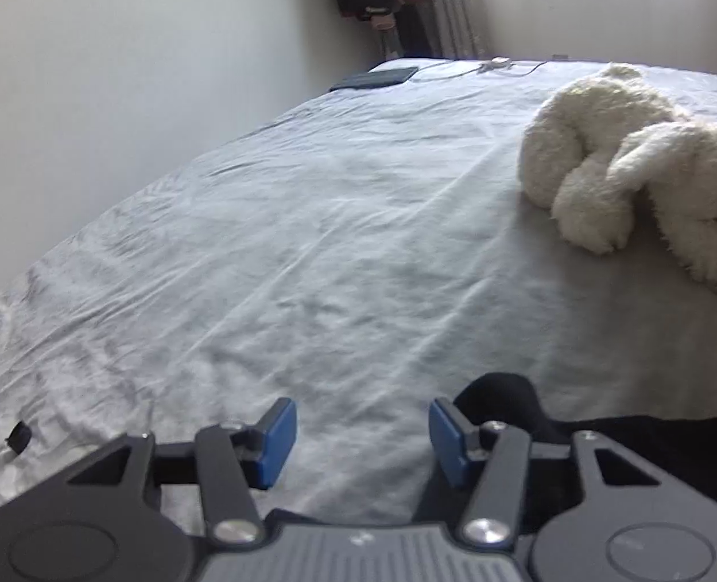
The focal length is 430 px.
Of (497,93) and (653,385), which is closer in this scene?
(653,385)

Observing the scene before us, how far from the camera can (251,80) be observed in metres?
1.66

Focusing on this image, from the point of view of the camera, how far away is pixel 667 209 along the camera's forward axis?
0.777ft

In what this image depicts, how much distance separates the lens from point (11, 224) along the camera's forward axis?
3.395 feet

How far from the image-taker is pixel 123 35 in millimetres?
1164

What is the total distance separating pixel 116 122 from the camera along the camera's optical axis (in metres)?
1.25

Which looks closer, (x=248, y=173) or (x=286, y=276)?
(x=286, y=276)

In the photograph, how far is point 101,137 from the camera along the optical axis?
1.22m

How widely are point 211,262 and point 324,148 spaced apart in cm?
34.3

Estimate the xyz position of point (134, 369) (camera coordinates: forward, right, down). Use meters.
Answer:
(0.307, -0.180, 0.062)

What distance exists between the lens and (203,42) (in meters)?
1.43

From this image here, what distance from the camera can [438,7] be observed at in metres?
1.89

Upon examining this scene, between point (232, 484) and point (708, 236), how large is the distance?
29.7cm

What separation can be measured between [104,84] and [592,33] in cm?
219.3

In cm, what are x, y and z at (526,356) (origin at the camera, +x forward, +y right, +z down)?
(22.4, 9.3, 3.6)

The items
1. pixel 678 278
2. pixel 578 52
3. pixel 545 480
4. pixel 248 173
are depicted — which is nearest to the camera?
pixel 545 480

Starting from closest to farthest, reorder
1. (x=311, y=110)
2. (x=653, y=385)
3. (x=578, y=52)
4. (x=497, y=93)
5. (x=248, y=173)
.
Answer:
(x=653, y=385), (x=248, y=173), (x=497, y=93), (x=311, y=110), (x=578, y=52)

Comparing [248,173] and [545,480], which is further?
[248,173]

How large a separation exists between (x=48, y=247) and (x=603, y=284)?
4.959ft

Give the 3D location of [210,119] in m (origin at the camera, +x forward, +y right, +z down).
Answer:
(1.558, -0.593, -0.692)

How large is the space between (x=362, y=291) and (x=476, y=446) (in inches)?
8.44

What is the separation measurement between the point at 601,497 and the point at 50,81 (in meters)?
1.60

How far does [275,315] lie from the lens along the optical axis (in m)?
0.32
